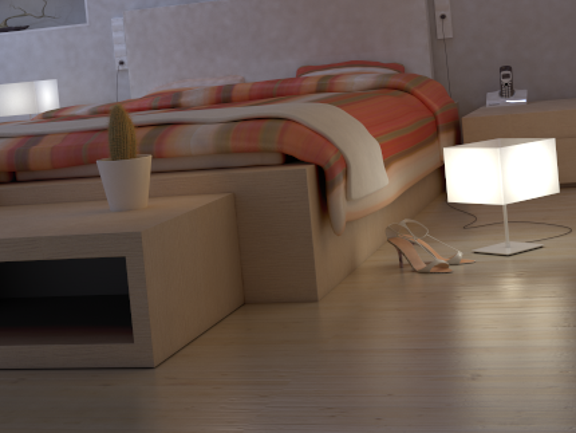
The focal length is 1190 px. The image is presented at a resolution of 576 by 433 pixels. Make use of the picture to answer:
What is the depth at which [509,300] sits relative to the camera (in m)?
3.01

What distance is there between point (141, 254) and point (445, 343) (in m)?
0.69

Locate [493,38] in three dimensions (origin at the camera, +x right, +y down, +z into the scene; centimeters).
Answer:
(103, -89, 594)

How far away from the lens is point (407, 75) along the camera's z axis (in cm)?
511

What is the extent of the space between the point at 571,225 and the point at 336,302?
123cm

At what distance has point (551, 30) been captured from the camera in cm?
586

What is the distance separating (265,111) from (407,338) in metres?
0.94

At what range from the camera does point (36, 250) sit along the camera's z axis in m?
2.70

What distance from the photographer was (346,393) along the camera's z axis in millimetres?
2340

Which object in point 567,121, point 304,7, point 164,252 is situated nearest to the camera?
point 164,252

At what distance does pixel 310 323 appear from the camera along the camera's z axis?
2.96 metres

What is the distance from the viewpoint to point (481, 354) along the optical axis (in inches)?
99.8

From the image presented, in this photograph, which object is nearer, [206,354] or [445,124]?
[206,354]

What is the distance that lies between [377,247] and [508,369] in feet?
5.09

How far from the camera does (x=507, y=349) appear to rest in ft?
8.40

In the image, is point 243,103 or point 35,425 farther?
point 243,103

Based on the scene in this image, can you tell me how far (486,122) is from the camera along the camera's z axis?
509 cm

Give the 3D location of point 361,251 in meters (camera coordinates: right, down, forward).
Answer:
(0.22, 0.11, 3.71)

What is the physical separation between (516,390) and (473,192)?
142 centimetres

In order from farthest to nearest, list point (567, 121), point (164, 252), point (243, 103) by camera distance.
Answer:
point (567, 121), point (243, 103), point (164, 252)

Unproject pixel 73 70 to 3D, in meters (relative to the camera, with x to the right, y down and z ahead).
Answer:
(-1.21, -0.82, 6.61)

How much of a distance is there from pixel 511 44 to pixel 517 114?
0.99 meters

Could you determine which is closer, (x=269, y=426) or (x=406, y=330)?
(x=269, y=426)
